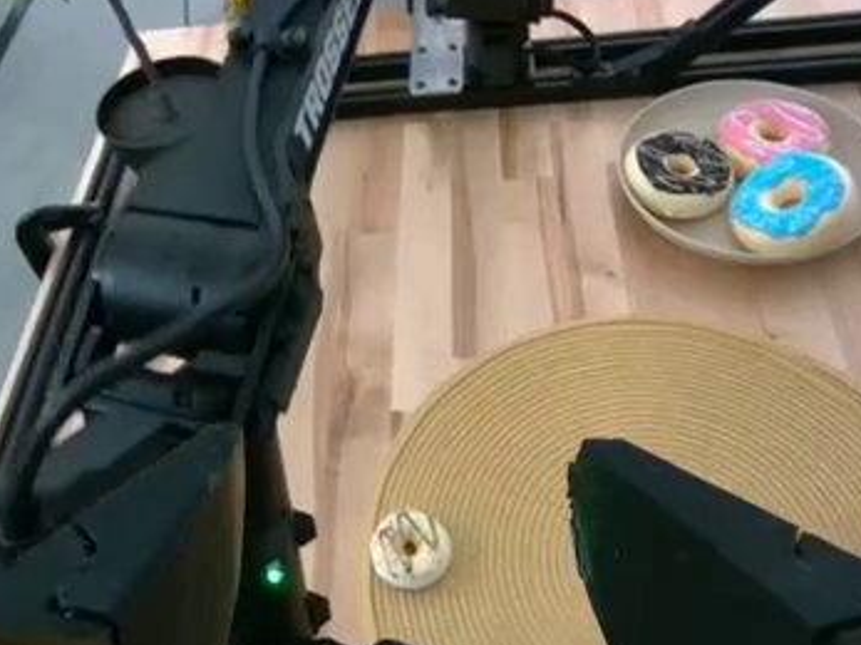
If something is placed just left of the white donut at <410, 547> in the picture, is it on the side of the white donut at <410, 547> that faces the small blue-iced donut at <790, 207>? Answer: no
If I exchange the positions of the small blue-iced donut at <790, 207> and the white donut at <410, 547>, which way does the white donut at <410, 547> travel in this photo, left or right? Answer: right
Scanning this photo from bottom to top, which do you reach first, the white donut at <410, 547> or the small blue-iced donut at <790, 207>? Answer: the white donut
